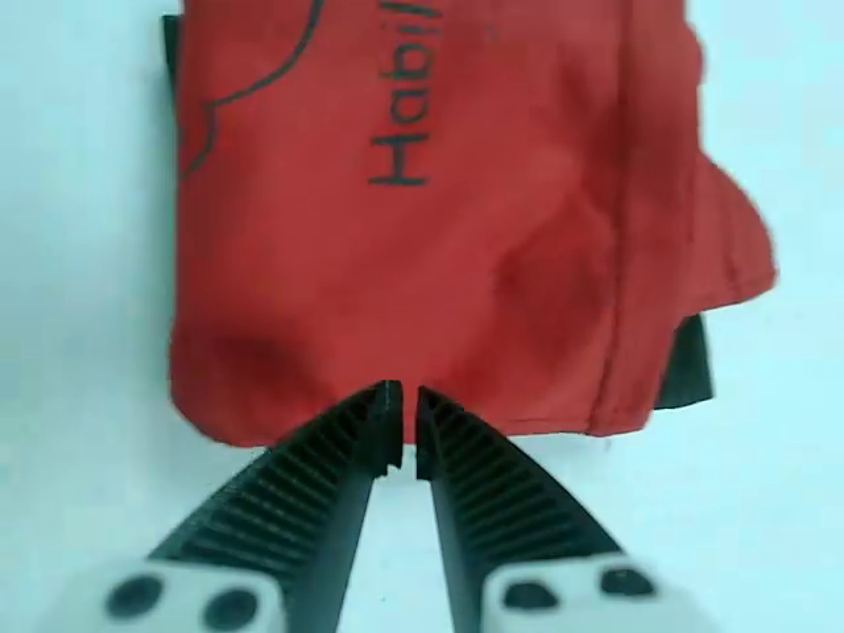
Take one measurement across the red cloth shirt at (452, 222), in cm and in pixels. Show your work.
Real span ≈ 17.1 cm
Edge pixels: (178, 222), (761, 222)
Apparent span = 761 - 178 = 583 px
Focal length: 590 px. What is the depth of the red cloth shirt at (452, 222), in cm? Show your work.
Distance from the camera = focal length × real span / apparent span = 590 × 17.1 / 583 = 17.3 cm
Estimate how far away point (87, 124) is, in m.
0.22
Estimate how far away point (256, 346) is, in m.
0.17
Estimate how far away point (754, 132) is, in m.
0.26
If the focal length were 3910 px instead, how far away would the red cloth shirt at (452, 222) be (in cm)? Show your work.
Distance from the camera = focal length × real span / apparent span = 3910 × 17.1 / 583 = 114.7 cm
